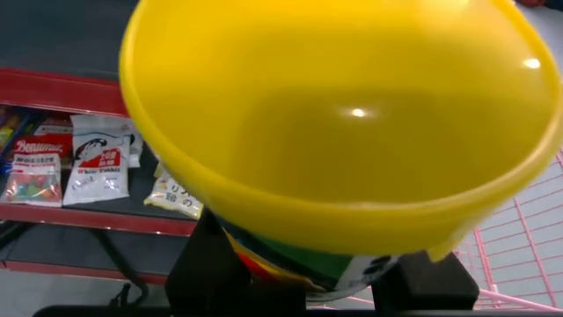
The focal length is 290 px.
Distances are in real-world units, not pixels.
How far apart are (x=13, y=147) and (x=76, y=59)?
1.784 ft

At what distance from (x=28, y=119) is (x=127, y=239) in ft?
1.552

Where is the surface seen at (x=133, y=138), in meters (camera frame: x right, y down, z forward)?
(-0.363, -0.049, 0.716)

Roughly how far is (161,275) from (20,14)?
0.827 metres

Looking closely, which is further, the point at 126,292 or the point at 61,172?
the point at 126,292

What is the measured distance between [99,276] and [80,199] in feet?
1.574

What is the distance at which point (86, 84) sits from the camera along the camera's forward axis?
30.0 centimetres

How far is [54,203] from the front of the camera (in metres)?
0.645

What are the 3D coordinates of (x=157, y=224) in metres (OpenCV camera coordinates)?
(-0.283, 0.153, 0.665)

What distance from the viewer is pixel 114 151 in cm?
67.9

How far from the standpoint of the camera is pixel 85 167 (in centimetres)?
66.3

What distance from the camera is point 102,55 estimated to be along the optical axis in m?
0.321

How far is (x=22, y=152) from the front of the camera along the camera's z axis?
663mm

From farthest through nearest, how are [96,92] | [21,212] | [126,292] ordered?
1. [126,292]
2. [21,212]
3. [96,92]

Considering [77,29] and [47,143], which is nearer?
[77,29]

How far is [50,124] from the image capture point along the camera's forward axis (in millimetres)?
723

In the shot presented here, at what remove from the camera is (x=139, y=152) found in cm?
71.4

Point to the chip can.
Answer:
(318, 269)
